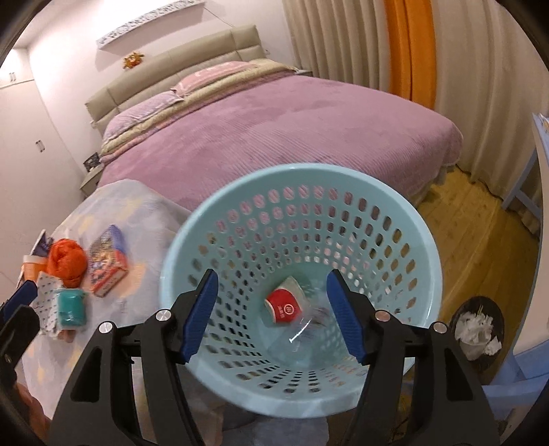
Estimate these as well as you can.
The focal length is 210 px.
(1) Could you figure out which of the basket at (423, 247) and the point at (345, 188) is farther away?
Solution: the point at (345, 188)
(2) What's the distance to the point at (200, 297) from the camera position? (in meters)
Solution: roughly 0.089 meters
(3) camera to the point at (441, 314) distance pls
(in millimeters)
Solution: roughly 589 millimeters
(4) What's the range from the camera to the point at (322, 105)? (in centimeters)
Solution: roughly 82.9 centimeters
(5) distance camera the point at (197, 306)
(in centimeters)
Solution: roughly 8.3 centimeters
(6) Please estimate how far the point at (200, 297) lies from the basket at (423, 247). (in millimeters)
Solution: roughly 183 millimeters
